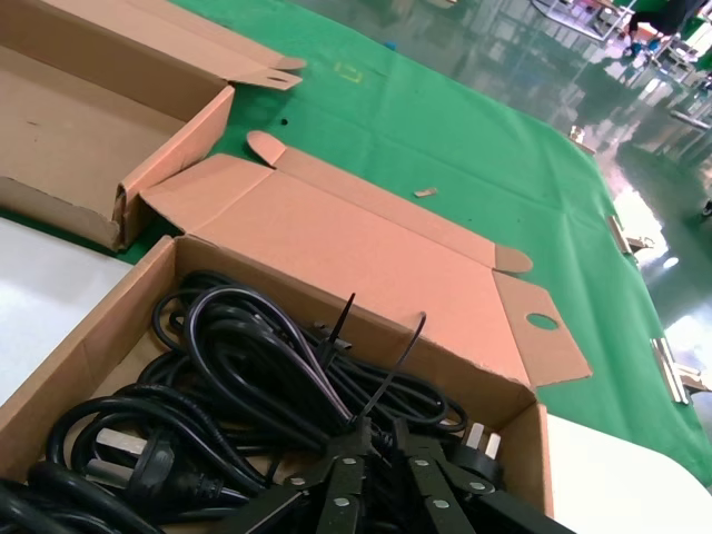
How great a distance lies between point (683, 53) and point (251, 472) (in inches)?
306.44

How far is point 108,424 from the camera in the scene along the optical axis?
0.20m

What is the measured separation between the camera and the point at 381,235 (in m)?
0.39

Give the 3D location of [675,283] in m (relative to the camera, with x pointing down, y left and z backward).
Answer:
(0.076, -1.824, -2.478)

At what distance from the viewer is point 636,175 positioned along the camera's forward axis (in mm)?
3362

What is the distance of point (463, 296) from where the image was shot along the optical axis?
34.7 cm

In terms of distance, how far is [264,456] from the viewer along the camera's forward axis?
0.23 meters

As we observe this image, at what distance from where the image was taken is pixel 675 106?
5.20 meters

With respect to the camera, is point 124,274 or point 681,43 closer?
point 124,274

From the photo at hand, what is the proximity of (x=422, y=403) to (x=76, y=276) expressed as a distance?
0.23m

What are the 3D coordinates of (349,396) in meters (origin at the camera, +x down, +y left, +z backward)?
(0.075, 0.005, -0.256)

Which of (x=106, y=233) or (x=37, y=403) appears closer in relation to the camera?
(x=37, y=403)

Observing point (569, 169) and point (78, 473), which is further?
point (569, 169)

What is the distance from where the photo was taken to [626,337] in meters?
0.45

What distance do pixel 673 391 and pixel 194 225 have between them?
0.46 m

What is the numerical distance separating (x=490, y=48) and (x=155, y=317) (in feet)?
14.42

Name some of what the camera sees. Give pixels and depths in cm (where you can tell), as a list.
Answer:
- black plug (478, 443): 25.5 cm
- cable tie (401, 362)

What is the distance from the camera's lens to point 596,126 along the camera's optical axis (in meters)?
3.75
